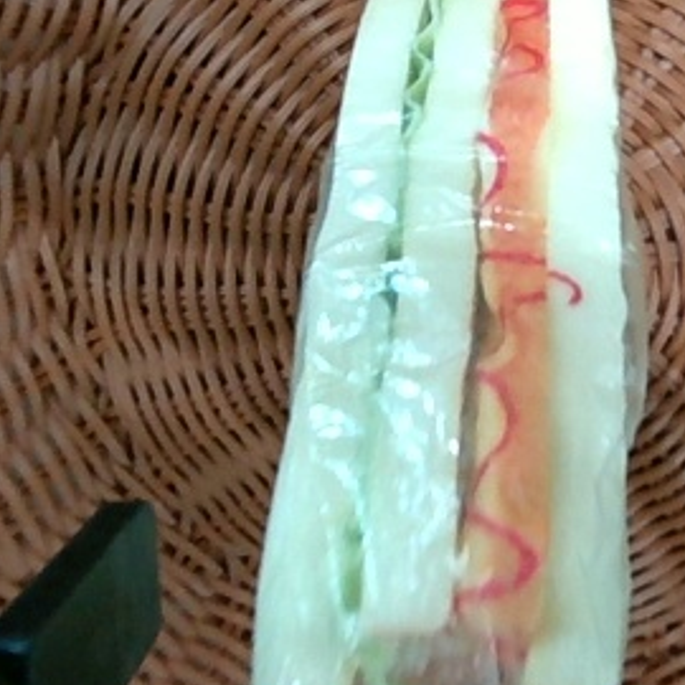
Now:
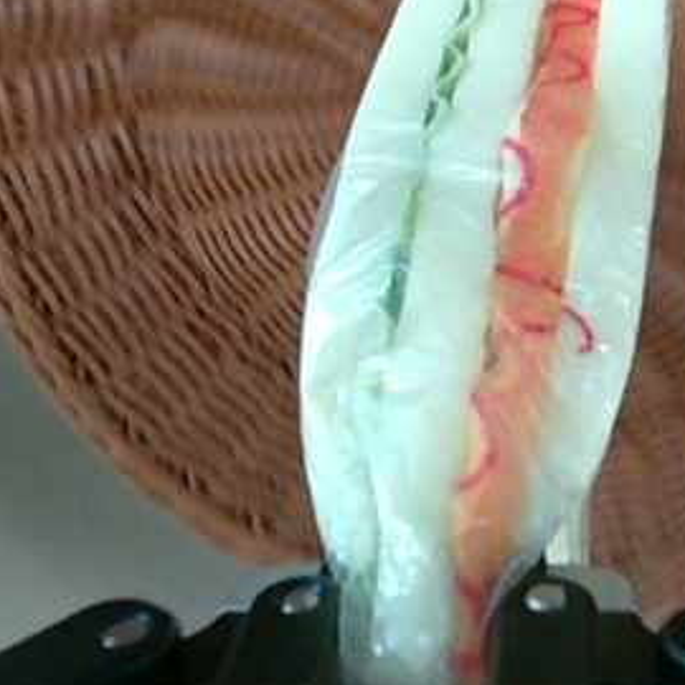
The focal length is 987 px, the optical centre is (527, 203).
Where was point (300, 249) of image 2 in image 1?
[264, 414]
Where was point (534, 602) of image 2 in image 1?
on the gripper
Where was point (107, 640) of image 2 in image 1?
on the gripper
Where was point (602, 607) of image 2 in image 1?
on the gripper
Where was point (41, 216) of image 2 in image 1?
out of view
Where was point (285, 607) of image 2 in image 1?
on the gripper
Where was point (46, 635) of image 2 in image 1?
on the gripper
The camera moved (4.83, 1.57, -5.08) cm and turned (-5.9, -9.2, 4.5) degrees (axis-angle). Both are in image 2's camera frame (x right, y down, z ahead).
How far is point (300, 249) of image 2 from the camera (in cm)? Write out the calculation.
In image 1: (264, 414)
Lens distortion: small
With the camera's turn undone = (264, 414) rotated by (5.9, 9.2, -4.5) degrees = (444, 318)
Shift in x = 444 - 300 = 144 px
Pixels from centre = 444 - 527 = -83 px
Depth = (focal length * move right - pixels from centre * move ahead) / shift = (987 * 4.83 - (-83) * (-5.08)) / 144 = (4767.21 - 421.64) / 144 = 4345.57 / 144 = 30.2 cm
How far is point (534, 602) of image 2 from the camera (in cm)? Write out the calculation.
In image 1: it moves with the camera, so can't triangulate
Estimated depth ≈ 11.6 cm
